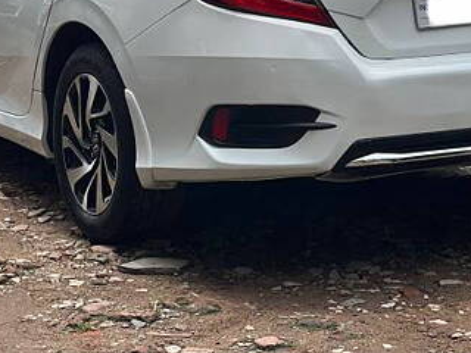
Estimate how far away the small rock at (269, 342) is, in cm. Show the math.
Edges: (254, 344), (284, 341)
True size ~ 8.2 cm
Apparent size = sqrt((284 - 254)**2 + (344 - 341)**2) = 30 px
Focal length ~ 1790 px
Distance = focal length * true size / apparent size = 1790 * 8.2 / 30 = 489.3 cm
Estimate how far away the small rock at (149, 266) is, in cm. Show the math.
Edges: (119, 265), (187, 265)
True size ~ 21.8 cm
Apparent size = 187 - 119 = 68 px
Distance = focal length * true size / apparent size = 1790 * 21.8 / 68 = 573.9 cm
